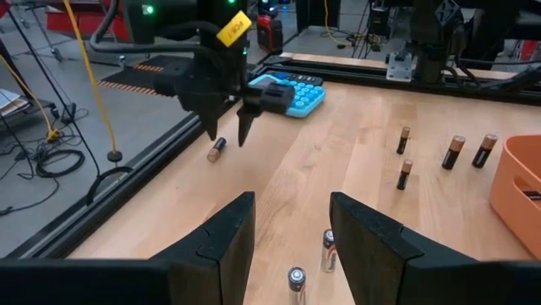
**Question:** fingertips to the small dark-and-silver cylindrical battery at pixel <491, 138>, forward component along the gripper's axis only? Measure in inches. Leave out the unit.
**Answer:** 9.8

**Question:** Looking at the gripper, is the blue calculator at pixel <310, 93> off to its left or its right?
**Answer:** right

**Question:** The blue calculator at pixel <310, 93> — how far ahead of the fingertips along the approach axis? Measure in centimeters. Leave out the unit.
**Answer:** 44.4

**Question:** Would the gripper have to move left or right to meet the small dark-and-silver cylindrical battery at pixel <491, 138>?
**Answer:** right

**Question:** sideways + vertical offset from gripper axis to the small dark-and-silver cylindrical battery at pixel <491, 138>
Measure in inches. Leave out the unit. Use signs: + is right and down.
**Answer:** (11.0, 1.8)

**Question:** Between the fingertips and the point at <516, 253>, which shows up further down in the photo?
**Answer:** the point at <516, 253>

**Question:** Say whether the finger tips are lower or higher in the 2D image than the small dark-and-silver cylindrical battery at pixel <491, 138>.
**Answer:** lower

